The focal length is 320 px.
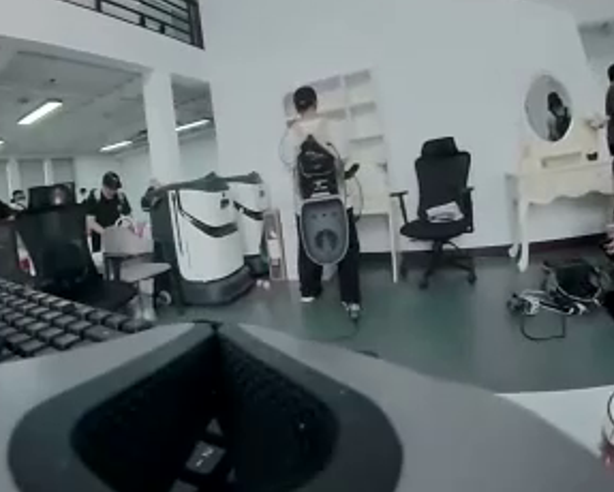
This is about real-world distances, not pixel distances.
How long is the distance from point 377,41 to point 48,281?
3289mm

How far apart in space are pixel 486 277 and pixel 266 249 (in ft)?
6.115

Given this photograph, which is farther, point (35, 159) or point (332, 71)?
point (35, 159)

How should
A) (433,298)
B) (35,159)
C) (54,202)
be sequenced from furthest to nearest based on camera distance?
1. (35,159)
2. (433,298)
3. (54,202)

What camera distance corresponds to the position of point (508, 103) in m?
2.570

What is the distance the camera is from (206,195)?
2445 millimetres

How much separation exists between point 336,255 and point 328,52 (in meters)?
2.037

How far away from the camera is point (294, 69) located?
9.905 feet

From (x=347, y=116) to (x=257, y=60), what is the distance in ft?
3.943

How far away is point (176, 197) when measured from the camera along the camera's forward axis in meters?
2.405

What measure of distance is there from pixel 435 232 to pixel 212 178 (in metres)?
1.832

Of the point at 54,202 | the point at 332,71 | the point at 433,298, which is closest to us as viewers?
the point at 54,202

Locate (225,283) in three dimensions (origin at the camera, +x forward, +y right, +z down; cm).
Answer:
(260.1, -64.2, 31.7)

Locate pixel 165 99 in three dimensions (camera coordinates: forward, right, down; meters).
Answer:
(2.830, -1.408, -1.479)

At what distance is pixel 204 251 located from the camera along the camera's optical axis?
2.492m

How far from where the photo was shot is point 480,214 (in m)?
2.865

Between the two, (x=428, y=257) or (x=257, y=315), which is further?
(x=428, y=257)

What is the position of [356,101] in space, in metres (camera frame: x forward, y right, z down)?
(2.890, 0.510, -1.323)

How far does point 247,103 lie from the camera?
3258 mm

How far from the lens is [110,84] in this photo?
3.078m

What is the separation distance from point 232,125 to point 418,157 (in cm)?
198.3

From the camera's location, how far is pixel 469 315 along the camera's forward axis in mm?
2061

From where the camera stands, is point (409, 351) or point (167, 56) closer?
point (409, 351)
